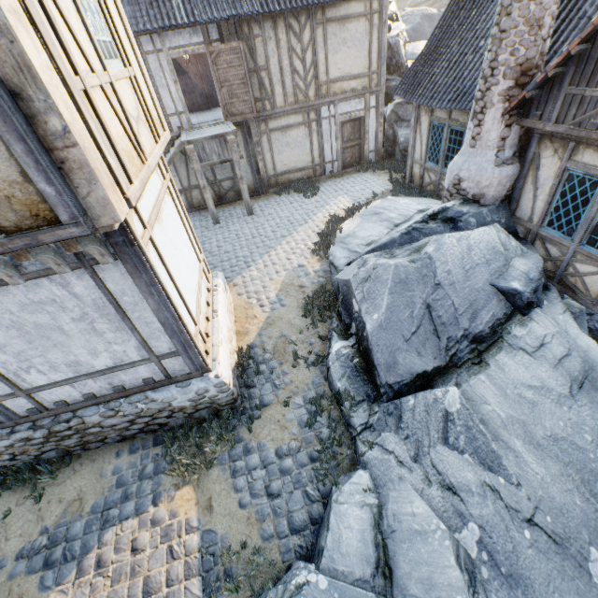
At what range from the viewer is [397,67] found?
15.2 metres

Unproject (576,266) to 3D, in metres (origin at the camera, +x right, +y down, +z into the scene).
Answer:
(5.78, -0.67, 6.23)

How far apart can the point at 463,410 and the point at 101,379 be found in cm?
563

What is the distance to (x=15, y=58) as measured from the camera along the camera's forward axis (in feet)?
6.59

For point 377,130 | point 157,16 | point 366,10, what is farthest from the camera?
point 377,130

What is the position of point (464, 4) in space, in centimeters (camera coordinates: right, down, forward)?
(493, -876, 888)

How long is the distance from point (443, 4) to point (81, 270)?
6342 cm

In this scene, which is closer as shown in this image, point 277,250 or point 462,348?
point 462,348

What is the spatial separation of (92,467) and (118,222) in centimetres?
474

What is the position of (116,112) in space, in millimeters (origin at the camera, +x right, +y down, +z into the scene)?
(-2001, -2042, 3275)

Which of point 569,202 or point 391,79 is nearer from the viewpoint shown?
point 569,202

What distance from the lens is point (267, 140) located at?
40.4 ft

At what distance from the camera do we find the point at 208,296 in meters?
6.51

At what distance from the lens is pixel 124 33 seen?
445cm

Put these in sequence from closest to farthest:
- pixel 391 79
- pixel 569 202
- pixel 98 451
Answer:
pixel 98 451 < pixel 569 202 < pixel 391 79

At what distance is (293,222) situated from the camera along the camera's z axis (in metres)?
11.0

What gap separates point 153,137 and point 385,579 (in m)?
6.69

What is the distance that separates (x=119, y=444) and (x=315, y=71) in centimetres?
1332

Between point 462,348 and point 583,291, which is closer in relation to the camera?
point 462,348

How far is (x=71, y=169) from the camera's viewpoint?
2.47 m

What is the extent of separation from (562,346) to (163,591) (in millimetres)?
7399

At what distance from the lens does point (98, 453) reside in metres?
5.36

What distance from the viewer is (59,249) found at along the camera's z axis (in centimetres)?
332
